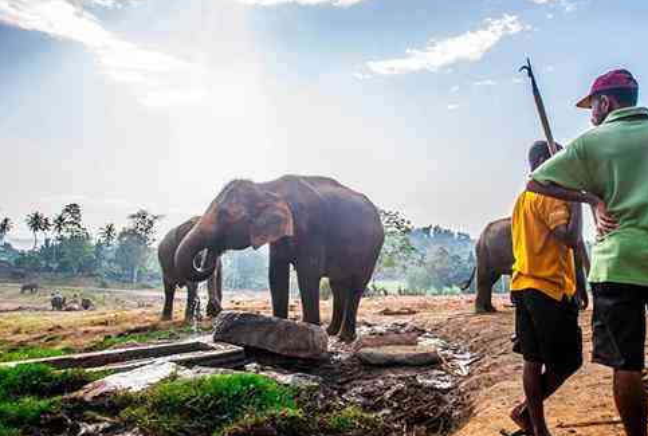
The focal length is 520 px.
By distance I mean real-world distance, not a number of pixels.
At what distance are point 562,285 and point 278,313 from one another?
269 inches

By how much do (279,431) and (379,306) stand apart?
51.6 feet

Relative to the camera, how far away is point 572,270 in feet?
12.1

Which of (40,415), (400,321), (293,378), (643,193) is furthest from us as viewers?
(400,321)

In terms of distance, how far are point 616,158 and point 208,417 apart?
4109 mm

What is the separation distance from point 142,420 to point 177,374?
3.88ft

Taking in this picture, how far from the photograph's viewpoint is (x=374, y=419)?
5.07 meters

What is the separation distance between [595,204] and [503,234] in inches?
427

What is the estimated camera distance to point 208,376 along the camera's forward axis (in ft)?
18.9

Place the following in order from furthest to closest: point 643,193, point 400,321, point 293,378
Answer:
point 400,321, point 293,378, point 643,193

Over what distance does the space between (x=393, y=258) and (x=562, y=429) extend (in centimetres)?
3673

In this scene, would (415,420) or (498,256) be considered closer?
(415,420)

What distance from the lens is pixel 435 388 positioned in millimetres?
6345

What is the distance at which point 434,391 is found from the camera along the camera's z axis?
6.23 m

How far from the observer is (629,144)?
2831mm

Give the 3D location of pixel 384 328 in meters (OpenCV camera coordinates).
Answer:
(1.40, 2.50, 11.79)

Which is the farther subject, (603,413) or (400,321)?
(400,321)

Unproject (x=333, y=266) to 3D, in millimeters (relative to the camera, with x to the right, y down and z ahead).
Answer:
(218, 970, 10473)

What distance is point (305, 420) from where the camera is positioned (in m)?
4.76

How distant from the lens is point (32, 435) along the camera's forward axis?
15.6 feet

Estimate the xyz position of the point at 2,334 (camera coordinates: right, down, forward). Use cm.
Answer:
(-823, 299, 1424)

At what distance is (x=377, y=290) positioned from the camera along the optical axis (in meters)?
34.4

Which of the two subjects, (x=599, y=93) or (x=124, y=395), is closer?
(x=599, y=93)
